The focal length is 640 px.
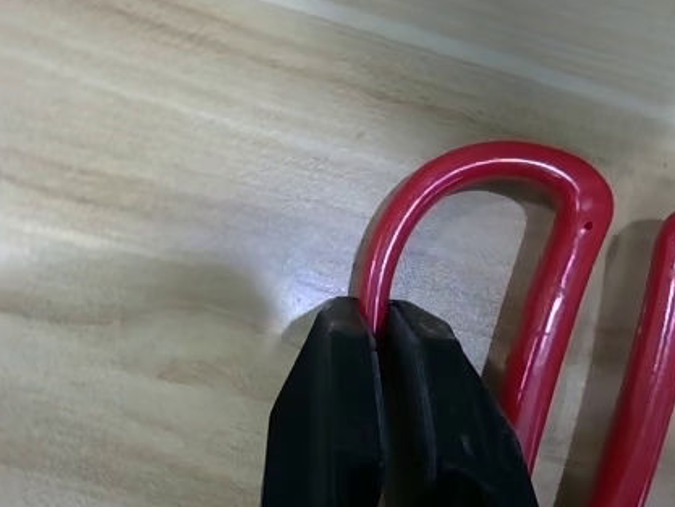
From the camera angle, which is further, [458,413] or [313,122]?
[313,122]

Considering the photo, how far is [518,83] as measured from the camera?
5.34 inches

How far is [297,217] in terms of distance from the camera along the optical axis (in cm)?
13.0

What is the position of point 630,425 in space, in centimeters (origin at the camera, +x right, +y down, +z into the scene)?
(5.4, 3.2, 11.5)

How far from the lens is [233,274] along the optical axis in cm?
12.8

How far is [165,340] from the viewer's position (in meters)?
0.127

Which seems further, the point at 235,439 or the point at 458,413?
the point at 235,439

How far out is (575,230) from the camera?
0.118 meters

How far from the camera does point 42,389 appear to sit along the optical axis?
0.124 meters

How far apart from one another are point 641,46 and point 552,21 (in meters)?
0.020

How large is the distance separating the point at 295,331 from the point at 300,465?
0.170ft

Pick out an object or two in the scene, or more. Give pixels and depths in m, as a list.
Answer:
- red-handled scissors (554, 316): 0.117 m

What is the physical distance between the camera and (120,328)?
4.97 inches

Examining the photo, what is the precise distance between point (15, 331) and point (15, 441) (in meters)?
0.022

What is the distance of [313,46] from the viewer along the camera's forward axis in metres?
0.132

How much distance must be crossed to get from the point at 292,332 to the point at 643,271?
2.97 inches

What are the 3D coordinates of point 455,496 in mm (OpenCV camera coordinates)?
(14, 29, 74)

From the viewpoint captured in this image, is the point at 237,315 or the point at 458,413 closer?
the point at 458,413
